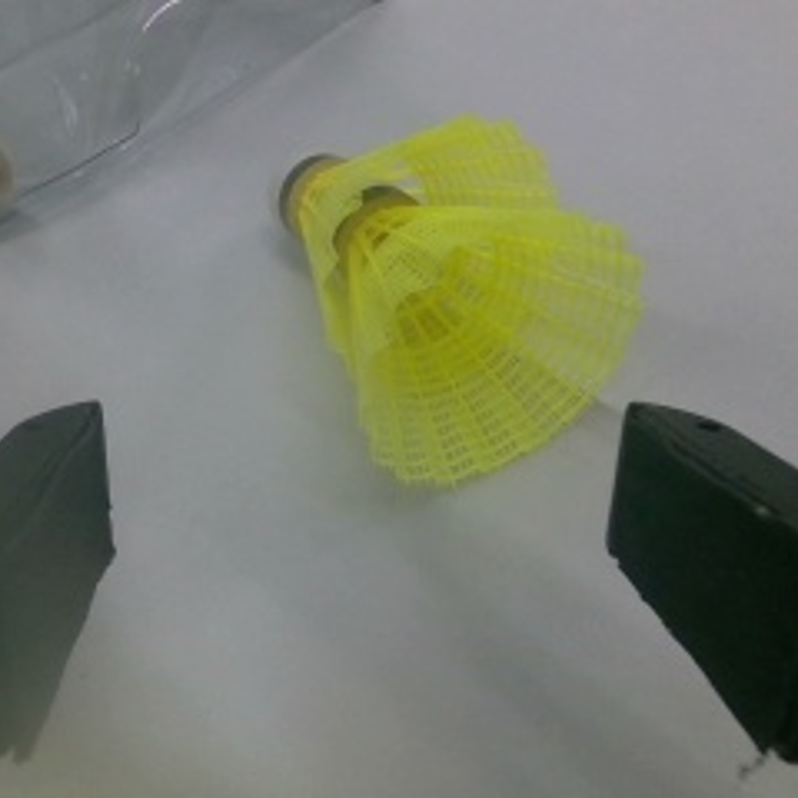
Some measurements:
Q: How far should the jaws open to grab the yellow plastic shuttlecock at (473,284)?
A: approximately 6.4 cm
